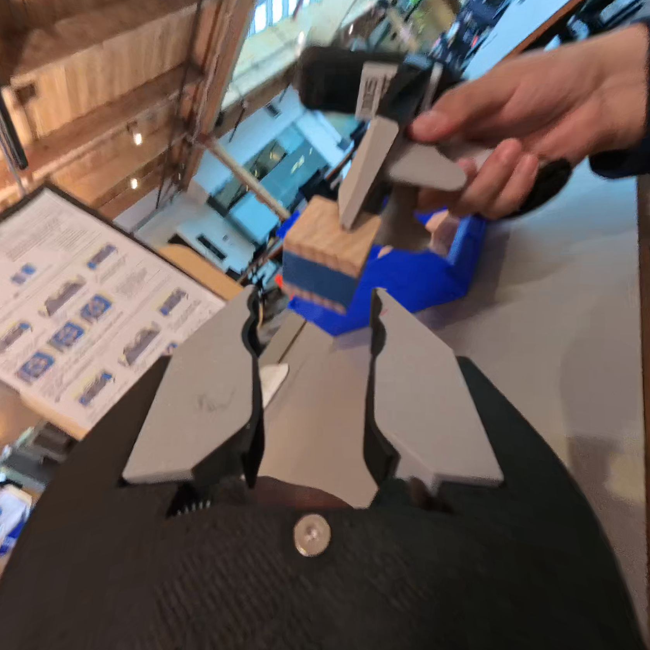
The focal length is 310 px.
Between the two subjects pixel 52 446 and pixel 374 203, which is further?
pixel 52 446

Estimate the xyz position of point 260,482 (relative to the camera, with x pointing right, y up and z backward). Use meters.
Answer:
(-0.054, -0.127, -0.255)

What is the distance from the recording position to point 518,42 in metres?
1.293

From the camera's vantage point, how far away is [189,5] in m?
3.390

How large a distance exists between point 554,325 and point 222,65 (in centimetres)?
605.0

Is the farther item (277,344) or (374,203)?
(277,344)

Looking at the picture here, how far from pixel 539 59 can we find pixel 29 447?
6.927 feet

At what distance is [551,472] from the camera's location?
0.065 m

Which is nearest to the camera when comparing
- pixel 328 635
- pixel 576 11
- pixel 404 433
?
pixel 328 635

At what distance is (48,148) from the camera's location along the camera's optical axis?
3445 mm

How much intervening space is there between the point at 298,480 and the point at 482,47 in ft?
8.986

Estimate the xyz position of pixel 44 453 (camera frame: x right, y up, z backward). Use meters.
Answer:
(-1.388, -0.631, -1.510)

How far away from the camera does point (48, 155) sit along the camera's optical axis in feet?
11.247

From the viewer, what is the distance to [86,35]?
272.4cm

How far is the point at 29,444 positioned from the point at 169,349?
5.001 ft

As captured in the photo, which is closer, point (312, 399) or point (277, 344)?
point (312, 399)

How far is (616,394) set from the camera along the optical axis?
19.6cm

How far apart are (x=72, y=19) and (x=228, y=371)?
4440mm

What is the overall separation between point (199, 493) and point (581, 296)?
0.307 metres

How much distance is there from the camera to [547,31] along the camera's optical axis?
4.128 ft

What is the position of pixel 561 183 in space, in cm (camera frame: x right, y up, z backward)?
(14.7, 8.9, -19.8)

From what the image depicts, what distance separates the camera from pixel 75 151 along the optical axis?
141.94 inches

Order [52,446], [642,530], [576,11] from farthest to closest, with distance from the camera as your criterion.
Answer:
1. [52,446]
2. [576,11]
3. [642,530]
